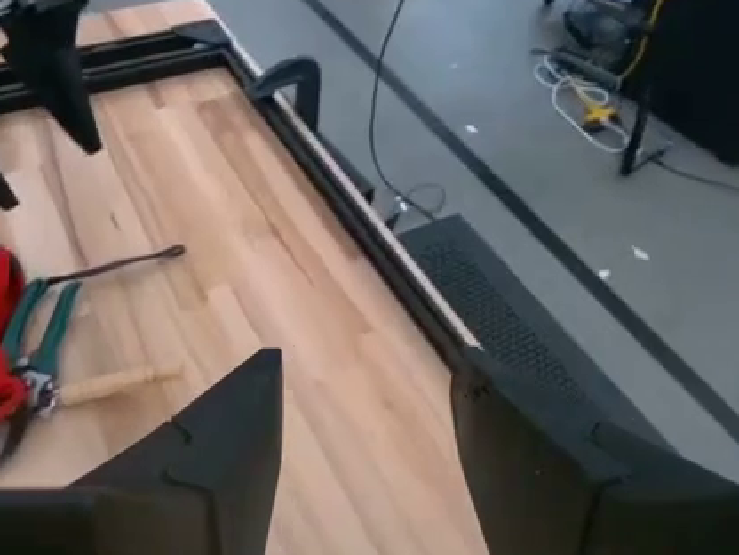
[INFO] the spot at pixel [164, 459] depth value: 0.06 metres
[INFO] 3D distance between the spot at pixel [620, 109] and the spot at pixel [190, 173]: 2.16 metres
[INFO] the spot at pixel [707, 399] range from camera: 1.57 metres
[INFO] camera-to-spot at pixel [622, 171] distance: 2.11 metres
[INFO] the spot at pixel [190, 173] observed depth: 0.60 metres
